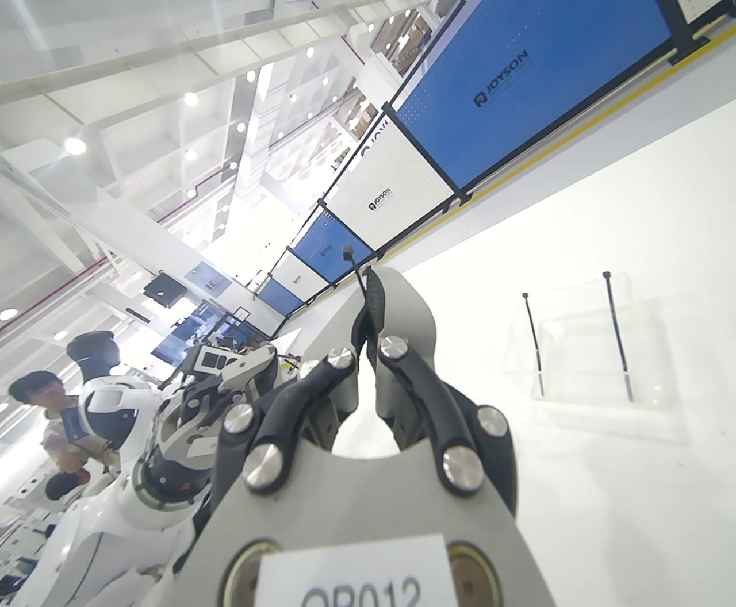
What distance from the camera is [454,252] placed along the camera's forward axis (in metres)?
0.551

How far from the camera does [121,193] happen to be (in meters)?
5.614

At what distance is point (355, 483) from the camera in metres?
0.054

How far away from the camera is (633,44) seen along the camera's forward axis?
147.9cm

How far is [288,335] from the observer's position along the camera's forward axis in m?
1.862

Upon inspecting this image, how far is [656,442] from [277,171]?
836.0 cm

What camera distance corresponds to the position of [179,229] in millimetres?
7002

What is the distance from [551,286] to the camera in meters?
0.316

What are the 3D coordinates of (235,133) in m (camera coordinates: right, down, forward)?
(-3.714, -4.264, 6.893)

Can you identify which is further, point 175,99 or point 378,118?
point 175,99

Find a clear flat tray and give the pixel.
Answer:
[662,368]

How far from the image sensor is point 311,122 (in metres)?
7.285

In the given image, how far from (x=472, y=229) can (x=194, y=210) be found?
7.921 m

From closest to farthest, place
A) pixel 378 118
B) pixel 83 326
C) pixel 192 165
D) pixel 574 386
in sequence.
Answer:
pixel 574 386 < pixel 378 118 < pixel 83 326 < pixel 192 165

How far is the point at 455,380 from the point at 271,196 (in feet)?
26.586

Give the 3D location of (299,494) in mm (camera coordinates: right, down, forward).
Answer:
(-16, 43, 54)

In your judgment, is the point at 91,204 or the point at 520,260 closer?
the point at 520,260

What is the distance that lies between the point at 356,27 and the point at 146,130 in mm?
6089
